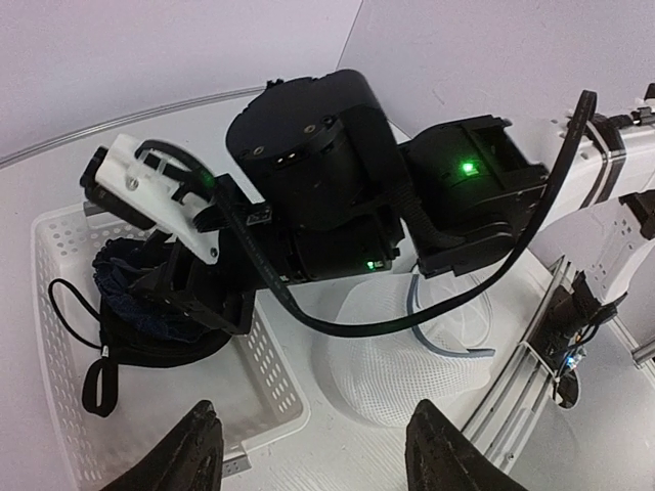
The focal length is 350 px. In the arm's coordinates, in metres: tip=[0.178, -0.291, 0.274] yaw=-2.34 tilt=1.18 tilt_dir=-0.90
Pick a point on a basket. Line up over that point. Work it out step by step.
Basket: pixel (249, 383)
Going straight down, the gripper lands at: (246, 461)
Offset right in the image ≈ 0.006 m
Offset up in the image ≈ 0.090 m
Image right, in the arm's axes = (cos(yaw), sin(yaw)) = (cos(-2.34), sin(-2.34)) = (-0.696, -0.718)
Image up, in the arm's axes = (-sin(yaw), cos(yaw)) = (0.718, -0.696)
Move = offset right × image right + offset up × image up = 0.006 × (-0.696, -0.718) + 0.090 × (0.718, -0.696) = (0.060, -0.067) m
New position = tip + move = (0.178, -0.291) + (0.060, -0.067) = (0.238, -0.358) m
Distance to move = √(0.060² + (-0.067)²) = 0.090 m
Lined up already (within 0.02 m)? 0.090 ≥ 0.02, so no
